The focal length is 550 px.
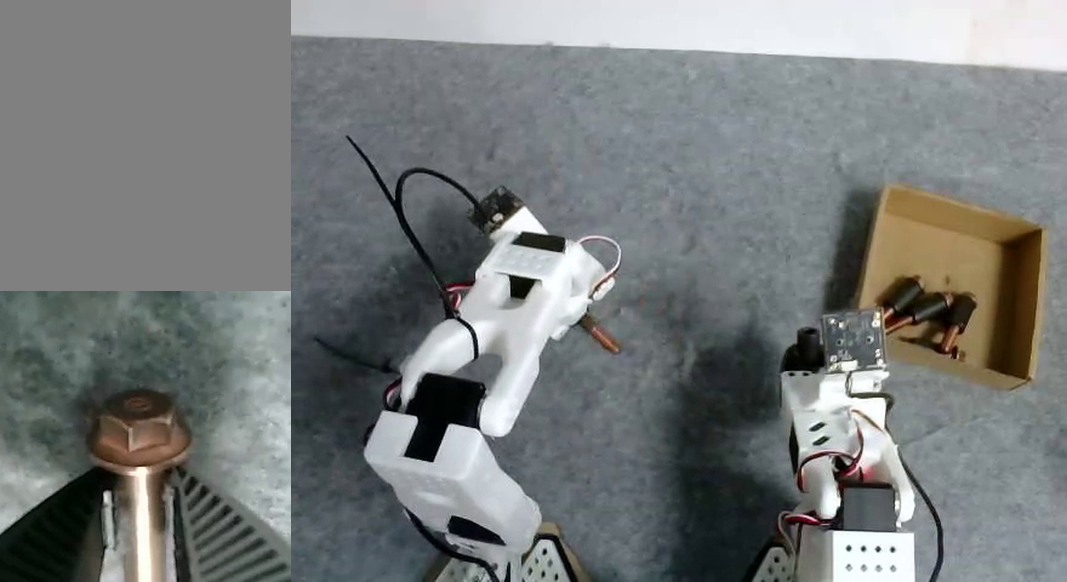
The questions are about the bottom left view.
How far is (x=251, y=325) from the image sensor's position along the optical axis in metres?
0.114

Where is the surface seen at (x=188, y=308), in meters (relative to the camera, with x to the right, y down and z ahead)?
(0.009, -0.027, 0.112)

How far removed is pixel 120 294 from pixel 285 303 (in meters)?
0.034

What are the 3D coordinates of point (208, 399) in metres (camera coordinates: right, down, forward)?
(0.014, -0.008, 0.121)

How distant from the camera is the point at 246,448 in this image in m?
0.126

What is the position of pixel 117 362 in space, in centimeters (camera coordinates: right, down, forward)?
(-0.6, -1.6, 11.7)

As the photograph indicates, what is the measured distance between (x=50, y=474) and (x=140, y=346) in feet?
0.122

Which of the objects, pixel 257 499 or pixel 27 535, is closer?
pixel 27 535

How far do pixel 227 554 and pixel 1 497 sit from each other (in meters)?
0.057

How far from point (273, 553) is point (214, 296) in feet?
0.170

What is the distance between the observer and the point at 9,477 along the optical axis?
12.6cm

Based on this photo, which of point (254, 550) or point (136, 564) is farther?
point (136, 564)

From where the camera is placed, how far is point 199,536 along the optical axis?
10.3 cm

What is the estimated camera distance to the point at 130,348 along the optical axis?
0.116 m

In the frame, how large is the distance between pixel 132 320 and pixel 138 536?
0.158ft

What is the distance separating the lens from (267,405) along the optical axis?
12.1 cm

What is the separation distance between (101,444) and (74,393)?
0.043 feet

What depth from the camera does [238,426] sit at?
0.405ft

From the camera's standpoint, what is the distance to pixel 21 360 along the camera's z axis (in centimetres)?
11.5

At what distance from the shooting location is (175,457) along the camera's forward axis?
4.54 inches

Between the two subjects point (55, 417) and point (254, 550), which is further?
point (55, 417)
